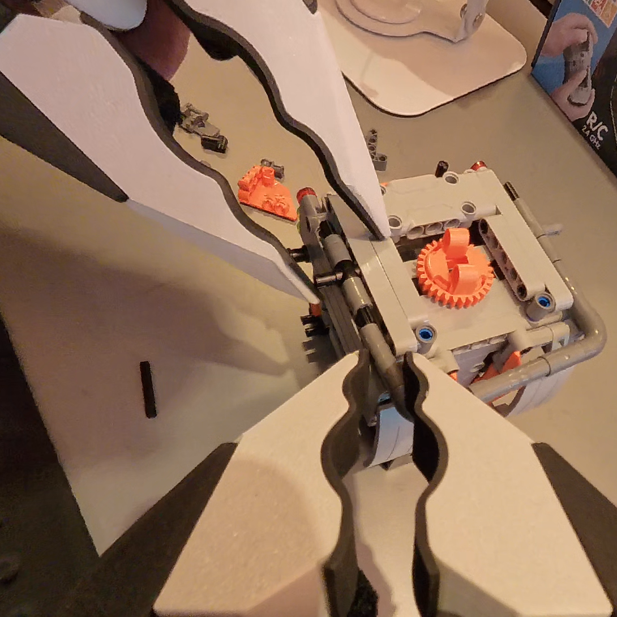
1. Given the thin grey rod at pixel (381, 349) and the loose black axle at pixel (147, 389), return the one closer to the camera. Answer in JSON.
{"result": "thin grey rod"}
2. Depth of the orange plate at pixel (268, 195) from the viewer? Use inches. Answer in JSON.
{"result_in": 13}
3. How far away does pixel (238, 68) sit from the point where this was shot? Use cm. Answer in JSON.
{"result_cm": 40}
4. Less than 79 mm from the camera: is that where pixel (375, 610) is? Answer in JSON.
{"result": false}
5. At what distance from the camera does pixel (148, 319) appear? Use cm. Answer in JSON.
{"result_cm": 28}
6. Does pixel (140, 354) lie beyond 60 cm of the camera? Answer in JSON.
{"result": false}
